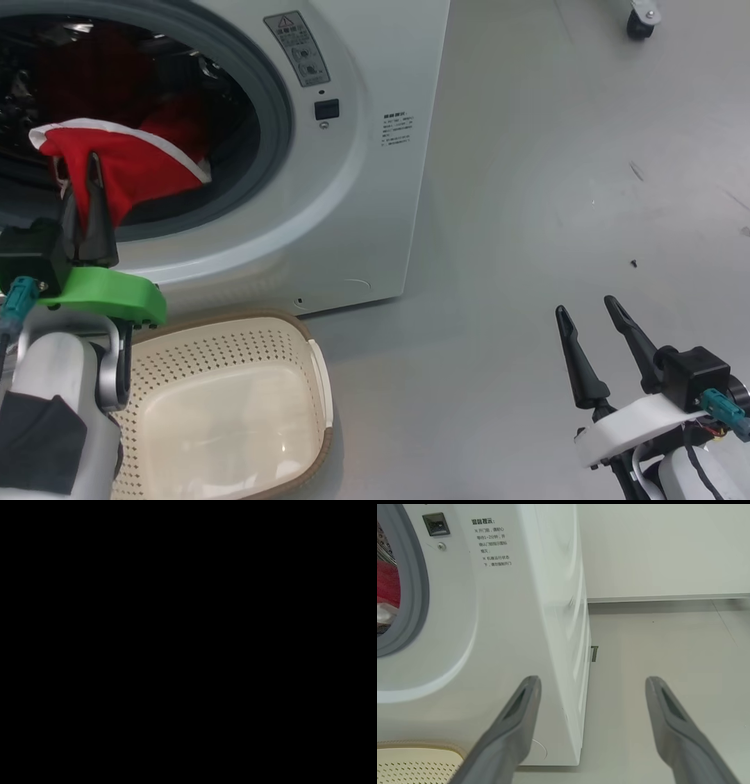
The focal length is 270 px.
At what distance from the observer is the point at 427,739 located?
0.494 meters

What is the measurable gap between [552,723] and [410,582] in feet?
0.906

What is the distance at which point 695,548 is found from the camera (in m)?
0.831

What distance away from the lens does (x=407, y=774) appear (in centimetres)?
50.7

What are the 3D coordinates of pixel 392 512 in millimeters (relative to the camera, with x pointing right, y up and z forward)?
(-171, 131, 296)

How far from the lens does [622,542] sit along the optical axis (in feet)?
2.808

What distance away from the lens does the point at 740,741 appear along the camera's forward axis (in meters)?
0.531

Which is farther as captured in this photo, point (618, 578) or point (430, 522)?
point (618, 578)

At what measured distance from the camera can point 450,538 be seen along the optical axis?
0.304 metres

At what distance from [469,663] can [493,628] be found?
7.3 cm

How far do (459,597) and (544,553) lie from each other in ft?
0.380

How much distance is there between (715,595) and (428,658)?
0.896 m

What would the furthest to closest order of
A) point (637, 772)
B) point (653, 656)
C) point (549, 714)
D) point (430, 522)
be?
point (653, 656), point (637, 772), point (549, 714), point (430, 522)

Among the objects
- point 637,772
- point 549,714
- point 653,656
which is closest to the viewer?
point 549,714

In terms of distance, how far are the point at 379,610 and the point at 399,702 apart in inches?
5.82

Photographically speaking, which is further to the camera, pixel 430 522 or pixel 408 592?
pixel 408 592

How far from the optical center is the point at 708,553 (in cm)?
83.5

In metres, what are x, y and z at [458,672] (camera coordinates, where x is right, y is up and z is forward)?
(-0.148, -0.040, 0.390)

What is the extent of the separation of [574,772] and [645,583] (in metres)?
0.661

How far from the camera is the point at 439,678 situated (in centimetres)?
42.0

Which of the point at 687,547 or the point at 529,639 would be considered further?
the point at 687,547

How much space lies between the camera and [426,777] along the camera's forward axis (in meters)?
0.506

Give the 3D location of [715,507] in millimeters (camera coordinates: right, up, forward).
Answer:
(423, 380, 763)
